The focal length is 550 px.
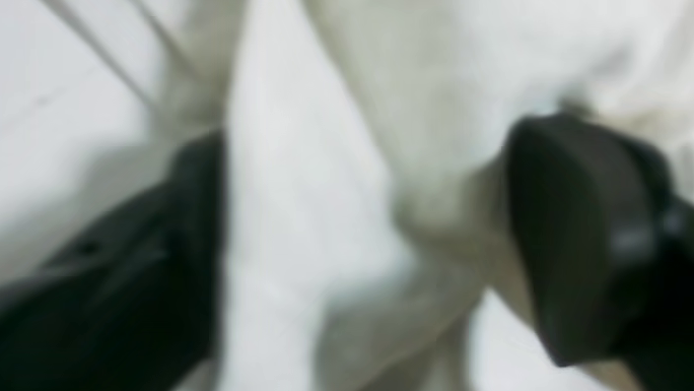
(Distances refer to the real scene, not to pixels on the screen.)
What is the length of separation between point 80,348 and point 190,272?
0.02 meters

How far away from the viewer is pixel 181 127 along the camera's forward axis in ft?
0.39

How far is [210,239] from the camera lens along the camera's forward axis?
0.09 metres

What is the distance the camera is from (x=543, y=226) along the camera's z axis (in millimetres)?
86

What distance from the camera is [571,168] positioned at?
0.08 meters

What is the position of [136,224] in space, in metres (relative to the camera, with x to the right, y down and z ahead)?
(-0.029, 0.004, 0.082)

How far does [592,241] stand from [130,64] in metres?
0.10

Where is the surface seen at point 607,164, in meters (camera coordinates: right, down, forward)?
(0.037, -0.005, 0.075)

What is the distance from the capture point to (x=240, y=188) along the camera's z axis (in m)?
0.09

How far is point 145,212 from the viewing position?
0.279 feet

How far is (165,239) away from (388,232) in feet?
0.11

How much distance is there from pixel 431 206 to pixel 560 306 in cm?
2.6

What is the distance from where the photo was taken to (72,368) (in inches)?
2.77

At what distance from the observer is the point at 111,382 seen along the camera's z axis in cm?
7.6

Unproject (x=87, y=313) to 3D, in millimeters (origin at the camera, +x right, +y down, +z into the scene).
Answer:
(-31, 14, 71)

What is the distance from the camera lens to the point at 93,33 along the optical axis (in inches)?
4.62
